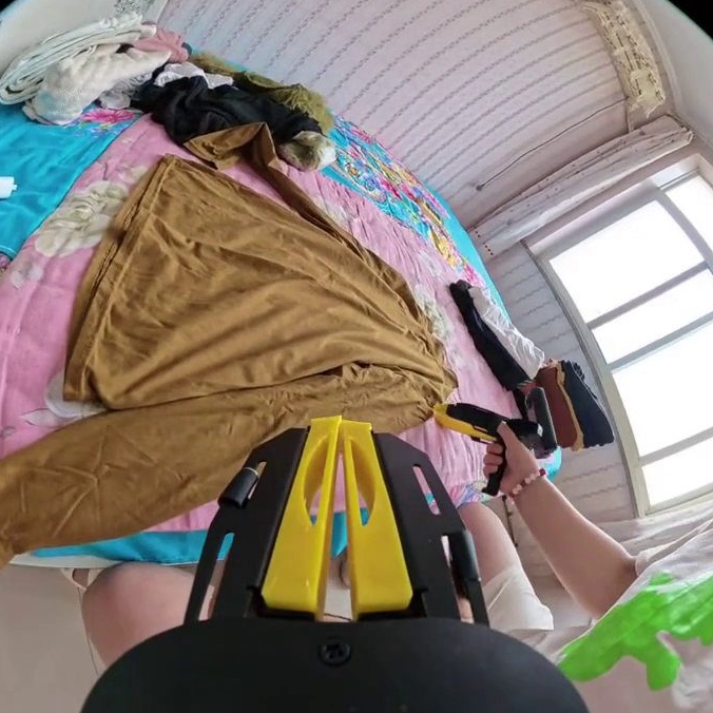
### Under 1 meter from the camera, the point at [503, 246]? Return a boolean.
False

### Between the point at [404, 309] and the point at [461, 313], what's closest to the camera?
The point at [404, 309].

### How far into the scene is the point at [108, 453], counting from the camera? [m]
It's about 0.171 meters away.

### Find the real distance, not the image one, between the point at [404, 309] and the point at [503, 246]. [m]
That's roughly 1.942 meters.

